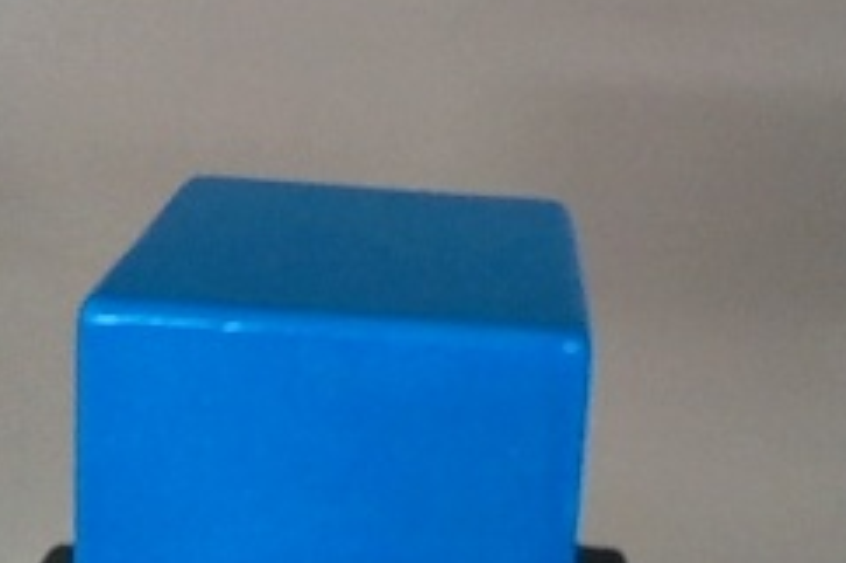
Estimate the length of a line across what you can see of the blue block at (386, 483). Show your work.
True size ≈ 5.0 cm
Endpoints: (75, 460), (577, 498)
Size in the image = √((577 - 75)² + (498 - 460)²) = 503 px
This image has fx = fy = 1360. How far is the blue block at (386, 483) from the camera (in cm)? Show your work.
Depth = focal length · true size / size in the image = 1360 · 5.0 / 503 = 13.5 cm
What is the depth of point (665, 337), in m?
0.466
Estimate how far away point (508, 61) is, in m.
0.438
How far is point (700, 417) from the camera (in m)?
0.474
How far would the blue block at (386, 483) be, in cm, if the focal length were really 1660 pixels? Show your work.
Depth = focal length · true size / size in the image = 1660 · 5.0 / 503 = 16.5 cm
